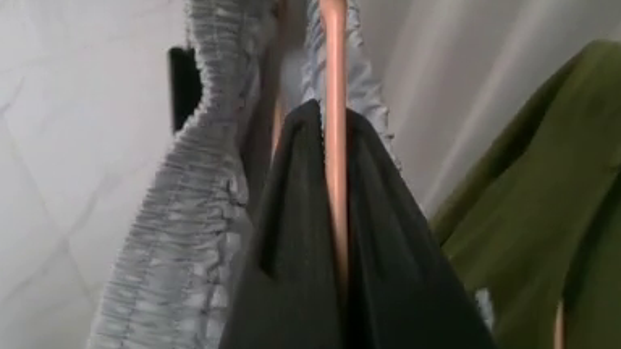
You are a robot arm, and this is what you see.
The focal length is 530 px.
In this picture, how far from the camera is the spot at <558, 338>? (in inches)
The spot at <558, 338> is at a depth of 12.6 inches.

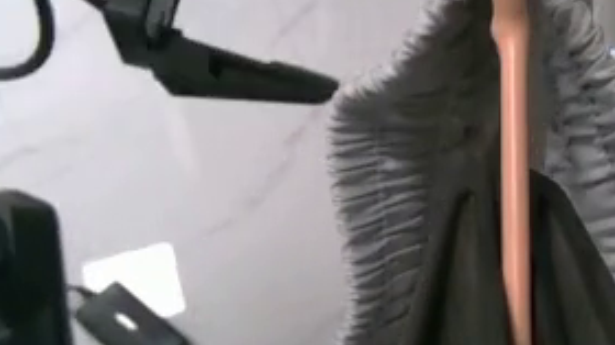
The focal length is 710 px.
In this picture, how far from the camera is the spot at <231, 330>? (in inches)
The spot at <231, 330> is at a depth of 53.2 inches.

